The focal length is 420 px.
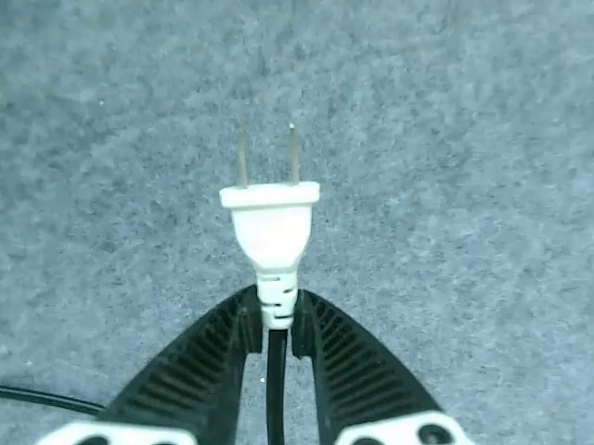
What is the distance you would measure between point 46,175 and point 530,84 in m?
0.207

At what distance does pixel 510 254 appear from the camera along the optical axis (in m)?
0.193

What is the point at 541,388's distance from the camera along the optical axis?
0.680 feet

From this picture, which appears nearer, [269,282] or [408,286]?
[269,282]

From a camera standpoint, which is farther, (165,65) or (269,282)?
(165,65)

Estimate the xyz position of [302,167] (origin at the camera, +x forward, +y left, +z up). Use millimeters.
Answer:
(180, 3, 24)

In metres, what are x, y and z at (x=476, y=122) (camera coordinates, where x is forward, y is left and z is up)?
(0.183, -0.073, 0.044)

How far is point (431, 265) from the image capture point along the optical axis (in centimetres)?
19.1

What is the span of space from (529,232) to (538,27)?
0.289 ft

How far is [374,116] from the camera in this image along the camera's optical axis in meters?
0.178

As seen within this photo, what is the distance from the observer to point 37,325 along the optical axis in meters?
0.184

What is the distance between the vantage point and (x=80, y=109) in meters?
0.170

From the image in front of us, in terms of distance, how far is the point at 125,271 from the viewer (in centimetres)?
18.2

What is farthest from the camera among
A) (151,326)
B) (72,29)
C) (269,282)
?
(151,326)

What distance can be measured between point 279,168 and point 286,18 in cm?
6.0

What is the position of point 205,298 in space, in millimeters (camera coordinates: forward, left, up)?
(186, 46, -33)

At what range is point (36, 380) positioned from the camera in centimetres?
18.9

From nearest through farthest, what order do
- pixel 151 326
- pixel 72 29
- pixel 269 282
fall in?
pixel 269 282 → pixel 72 29 → pixel 151 326

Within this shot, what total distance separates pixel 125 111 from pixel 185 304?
0.085m

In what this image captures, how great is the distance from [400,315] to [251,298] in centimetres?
10.1

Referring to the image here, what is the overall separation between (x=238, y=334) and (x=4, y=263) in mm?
136

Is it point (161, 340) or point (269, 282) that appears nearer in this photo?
point (269, 282)

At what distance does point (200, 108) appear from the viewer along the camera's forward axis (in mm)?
173
